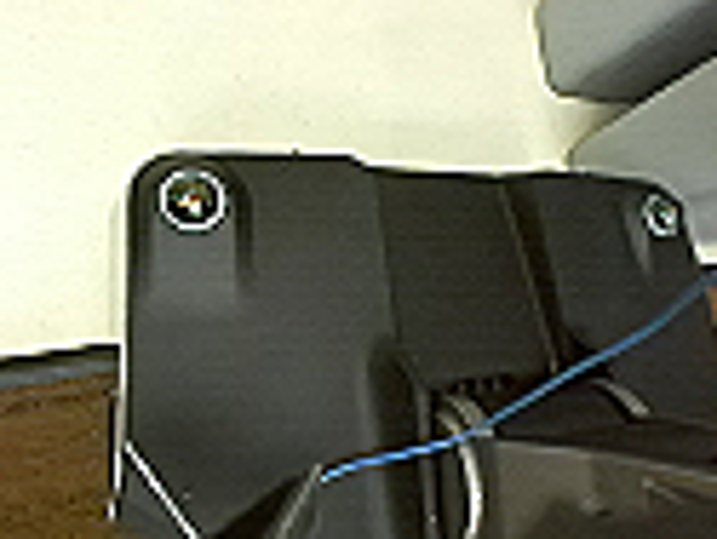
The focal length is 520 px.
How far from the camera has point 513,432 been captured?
1.217ft

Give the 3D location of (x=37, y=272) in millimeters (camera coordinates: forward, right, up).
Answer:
(645, -382, -3)

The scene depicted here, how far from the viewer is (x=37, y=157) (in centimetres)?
67.6

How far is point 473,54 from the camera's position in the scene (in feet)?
3.078

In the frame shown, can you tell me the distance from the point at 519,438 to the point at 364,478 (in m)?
0.131

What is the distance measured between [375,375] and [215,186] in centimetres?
21.6

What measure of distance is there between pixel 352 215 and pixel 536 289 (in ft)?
0.737

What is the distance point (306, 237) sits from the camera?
0.478 metres

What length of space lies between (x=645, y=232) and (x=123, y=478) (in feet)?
1.945

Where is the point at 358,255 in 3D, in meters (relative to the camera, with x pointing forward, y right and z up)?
(0.484, 0.001, 0.013)

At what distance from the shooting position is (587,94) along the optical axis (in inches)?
38.58

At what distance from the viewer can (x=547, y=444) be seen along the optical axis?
336 millimetres

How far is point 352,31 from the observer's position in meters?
0.869

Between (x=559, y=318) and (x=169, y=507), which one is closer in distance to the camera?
(x=169, y=507)

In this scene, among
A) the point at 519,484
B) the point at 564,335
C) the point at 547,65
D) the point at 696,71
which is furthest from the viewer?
the point at 547,65

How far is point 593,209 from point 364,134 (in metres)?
0.392

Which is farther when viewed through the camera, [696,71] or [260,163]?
[696,71]

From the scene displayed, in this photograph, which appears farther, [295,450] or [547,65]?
[547,65]

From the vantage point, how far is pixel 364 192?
50.6cm

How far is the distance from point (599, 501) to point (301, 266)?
293 mm

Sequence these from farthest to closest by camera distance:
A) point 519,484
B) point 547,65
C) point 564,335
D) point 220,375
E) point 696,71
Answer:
point 547,65 → point 696,71 → point 564,335 → point 220,375 → point 519,484

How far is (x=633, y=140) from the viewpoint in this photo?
0.742m

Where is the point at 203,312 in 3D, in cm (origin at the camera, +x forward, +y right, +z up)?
(43.8, -12.7, -3.6)
